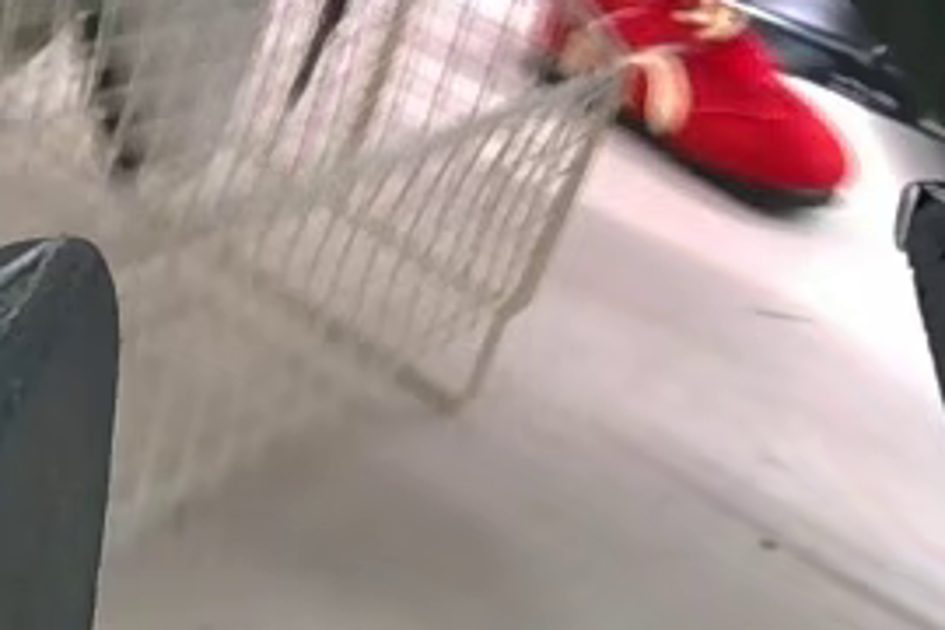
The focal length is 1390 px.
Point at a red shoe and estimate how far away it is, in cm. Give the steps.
Pixel: (708, 103)
Opposite edges: (658, 149), (743, 20)
Size in pixels = √((743 - 658)² + (149 - 20)²) = 154 px
Real size ≈ 7.1 cm
Depth = focal length × real size / size in pixels = 1390 × 7.1 / 154 = 64.1 cm
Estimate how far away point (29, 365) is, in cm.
7.7
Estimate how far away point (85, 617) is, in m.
0.087
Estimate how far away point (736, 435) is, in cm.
42.0
